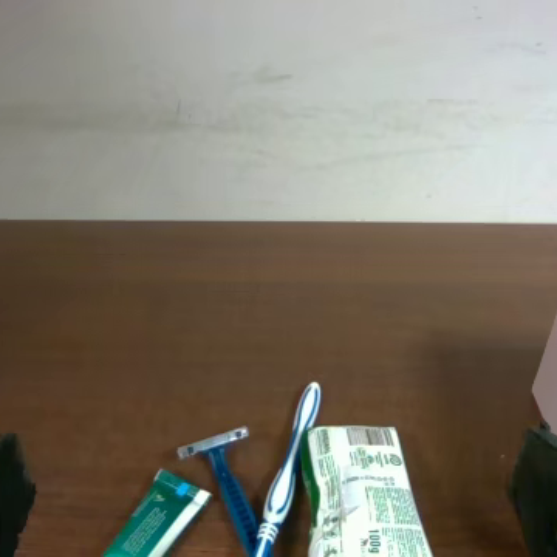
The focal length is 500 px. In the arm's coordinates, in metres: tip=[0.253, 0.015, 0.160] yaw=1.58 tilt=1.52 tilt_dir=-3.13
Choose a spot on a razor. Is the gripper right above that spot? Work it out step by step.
Razor: at (228, 474)
Where the gripper would land: below the picture
Offset right in the picture: about -0.030 m
Offset up in the picture: about 0.134 m
Picture right, in the arm's axes = (cos(yaw), sin(yaw)) = (cos(1.58), sin(1.58)) = (-0.009, 1.000)
Picture up, in the arm's axes = (-sin(yaw), cos(yaw)) = (-1.000, -0.009)
Move = offset right * picture right + offset up * picture up = -0.030 * (-0.009, 1.000) + 0.134 * (-1.000, -0.009) = (-0.134, -0.031) m
Target = tip + move = (0.253, 0.015) + (-0.134, -0.031) = (0.119, -0.016) m
Length of the move = sqrt((-0.134)^2 + (-0.031)^2) = 0.138 m
Lined up (within 0.02 m)? 0.138 >= 0.02, so no
